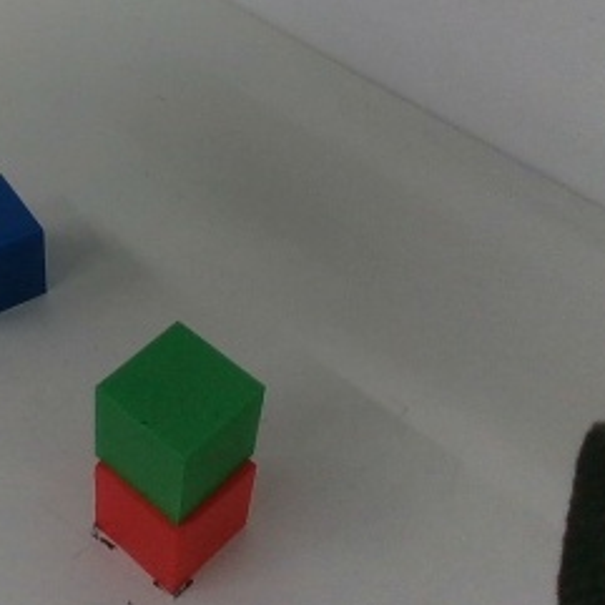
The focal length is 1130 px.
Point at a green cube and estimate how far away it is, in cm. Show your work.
Pixel: (179, 397)
Endpoints: (125, 477), (226, 359)
Apparent span = √((226 − 125)² + (477 − 359)²) = 155 px
True span ≈ 6.5 cm
Depth = focal length × true span / apparent span = 1130 × 6.5 / 155 = 47.4 cm
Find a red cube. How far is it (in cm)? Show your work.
Pixel: (169, 548)
Endpoints: (96, 529), (242, 526)
Apparent span = √((242 − 96)² + (529 − 526)²) = 146 px
True span ≈ 6.6 cm
Depth = focal length × true span / apparent span = 1130 × 6.6 / 146 = 51.1 cm
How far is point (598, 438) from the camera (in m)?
0.112
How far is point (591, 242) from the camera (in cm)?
66.8
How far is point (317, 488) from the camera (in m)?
0.543
